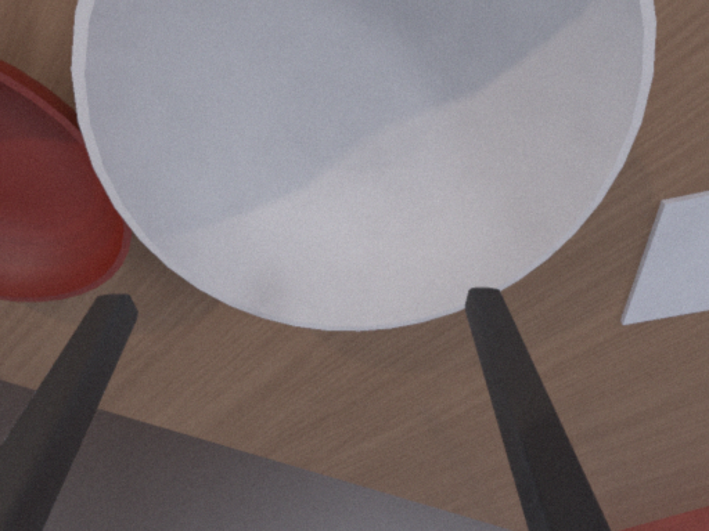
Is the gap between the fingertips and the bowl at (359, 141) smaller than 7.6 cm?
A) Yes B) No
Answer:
B
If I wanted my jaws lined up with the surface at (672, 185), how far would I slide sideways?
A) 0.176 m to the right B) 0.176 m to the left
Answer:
A
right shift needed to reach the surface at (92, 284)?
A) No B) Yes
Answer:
A
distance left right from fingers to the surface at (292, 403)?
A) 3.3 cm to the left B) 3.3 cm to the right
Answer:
A
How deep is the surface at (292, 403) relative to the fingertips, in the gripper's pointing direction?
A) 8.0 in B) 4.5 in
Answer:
B
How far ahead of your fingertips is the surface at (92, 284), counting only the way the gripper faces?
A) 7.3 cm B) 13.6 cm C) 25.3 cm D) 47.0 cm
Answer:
A
